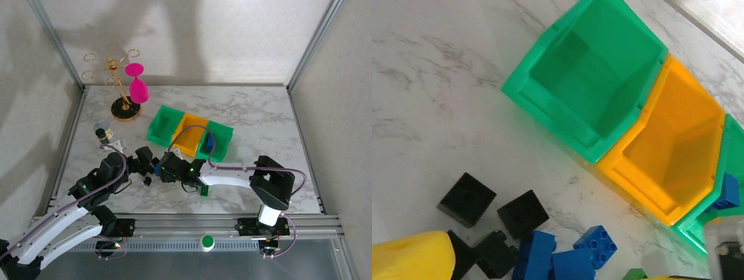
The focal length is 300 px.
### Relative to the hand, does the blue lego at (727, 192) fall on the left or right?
right

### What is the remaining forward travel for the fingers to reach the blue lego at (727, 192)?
23 cm

